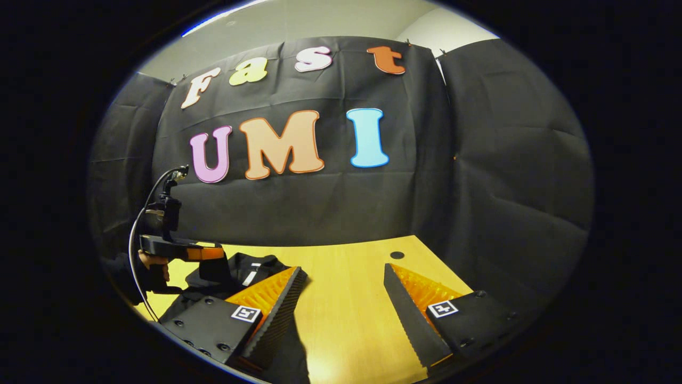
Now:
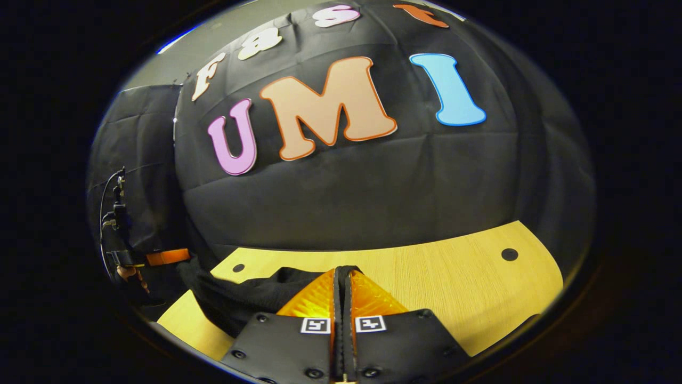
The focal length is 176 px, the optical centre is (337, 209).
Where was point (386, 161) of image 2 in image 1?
[312, 188]
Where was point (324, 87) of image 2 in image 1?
[282, 132]
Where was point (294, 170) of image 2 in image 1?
[253, 187]
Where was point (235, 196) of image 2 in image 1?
[205, 200]
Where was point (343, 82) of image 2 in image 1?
[295, 130]
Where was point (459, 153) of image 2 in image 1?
[364, 185]
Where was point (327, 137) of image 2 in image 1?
[278, 168]
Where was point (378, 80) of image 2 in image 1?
[319, 130]
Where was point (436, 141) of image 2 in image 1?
[347, 177]
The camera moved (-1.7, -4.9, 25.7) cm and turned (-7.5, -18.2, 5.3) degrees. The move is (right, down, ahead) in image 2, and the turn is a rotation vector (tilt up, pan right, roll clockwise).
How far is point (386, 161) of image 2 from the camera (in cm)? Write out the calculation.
In image 1: (312, 188)
Lens distortion: too large to triangulate
Depth by eye ≈ 44.7 cm
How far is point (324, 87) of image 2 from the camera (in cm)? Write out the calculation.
In image 1: (282, 132)
Lens distortion: too large to triangulate
Depth by eye ≈ 38.9 cm
